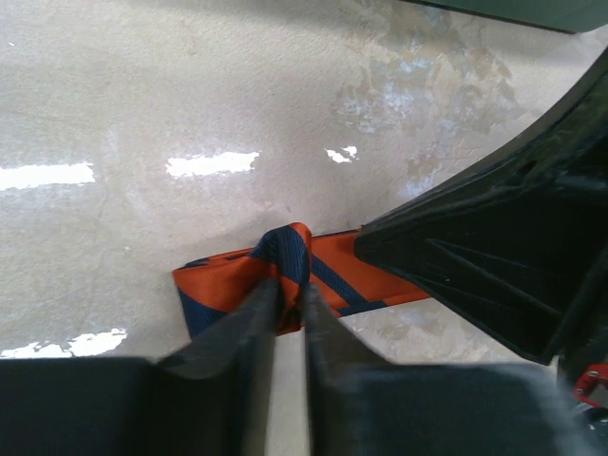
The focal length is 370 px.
Relative to where the hand is now, is the fabric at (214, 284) left or right?
Left.
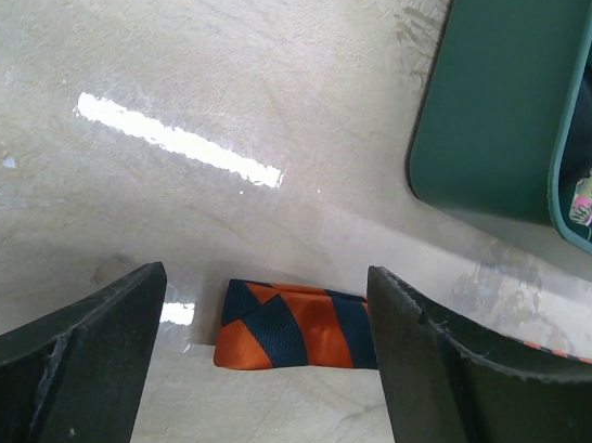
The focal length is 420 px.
Relative to where the hand is now, is the green tray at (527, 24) left or right?
Right.
